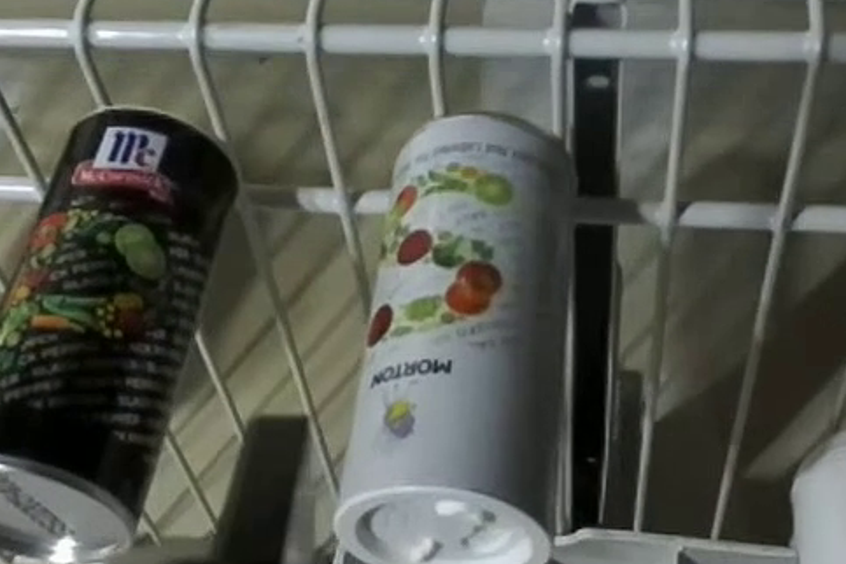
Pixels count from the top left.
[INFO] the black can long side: 98 mm
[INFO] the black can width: 38 mm
